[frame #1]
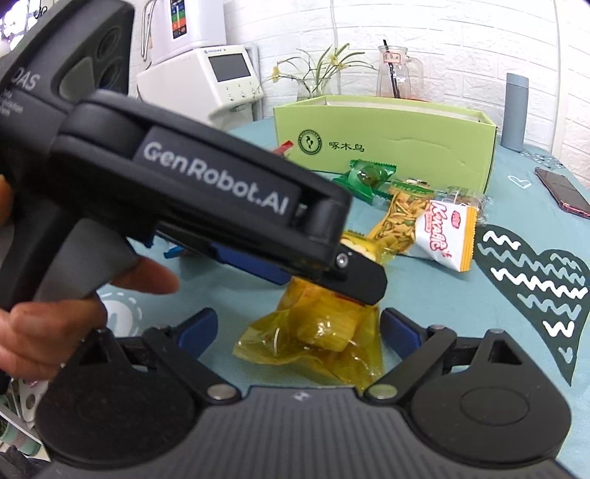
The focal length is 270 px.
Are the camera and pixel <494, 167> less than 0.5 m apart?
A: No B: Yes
B
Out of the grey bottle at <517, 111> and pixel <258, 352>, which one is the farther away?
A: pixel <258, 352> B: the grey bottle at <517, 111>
B
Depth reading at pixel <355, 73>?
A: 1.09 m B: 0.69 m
B
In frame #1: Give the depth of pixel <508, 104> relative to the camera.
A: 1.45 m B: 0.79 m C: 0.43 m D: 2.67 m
C
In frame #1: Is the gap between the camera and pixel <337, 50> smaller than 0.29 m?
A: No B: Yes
A
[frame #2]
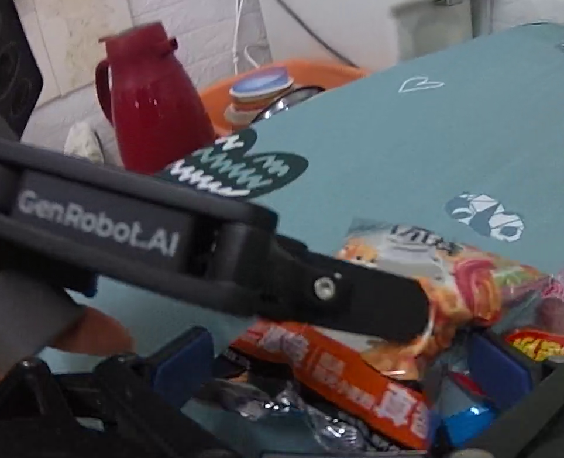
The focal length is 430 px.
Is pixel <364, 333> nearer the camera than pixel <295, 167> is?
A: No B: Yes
B
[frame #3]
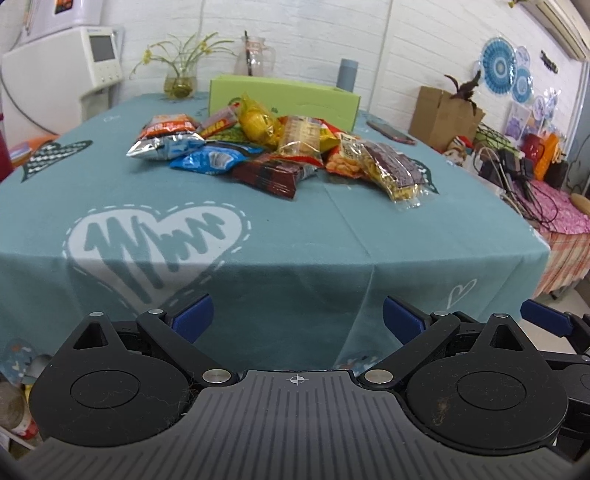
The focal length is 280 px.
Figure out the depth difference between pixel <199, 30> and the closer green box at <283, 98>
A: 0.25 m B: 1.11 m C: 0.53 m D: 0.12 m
A
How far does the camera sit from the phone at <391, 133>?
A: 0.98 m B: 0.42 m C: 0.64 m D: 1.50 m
C
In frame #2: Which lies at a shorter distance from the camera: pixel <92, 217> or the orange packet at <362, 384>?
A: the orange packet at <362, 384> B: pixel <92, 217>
B
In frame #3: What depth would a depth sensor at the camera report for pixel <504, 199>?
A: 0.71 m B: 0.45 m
A
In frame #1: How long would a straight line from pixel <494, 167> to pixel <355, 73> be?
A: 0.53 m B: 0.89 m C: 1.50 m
A
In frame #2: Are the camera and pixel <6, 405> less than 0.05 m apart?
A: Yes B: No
B
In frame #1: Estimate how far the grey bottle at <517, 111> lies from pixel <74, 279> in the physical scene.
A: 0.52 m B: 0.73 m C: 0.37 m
B
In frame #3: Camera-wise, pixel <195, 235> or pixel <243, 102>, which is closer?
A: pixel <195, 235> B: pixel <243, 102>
A
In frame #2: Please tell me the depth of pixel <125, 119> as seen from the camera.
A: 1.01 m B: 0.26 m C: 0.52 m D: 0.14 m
C
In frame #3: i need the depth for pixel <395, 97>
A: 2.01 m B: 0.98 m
B
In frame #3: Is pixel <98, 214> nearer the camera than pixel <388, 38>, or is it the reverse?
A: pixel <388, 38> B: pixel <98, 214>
B
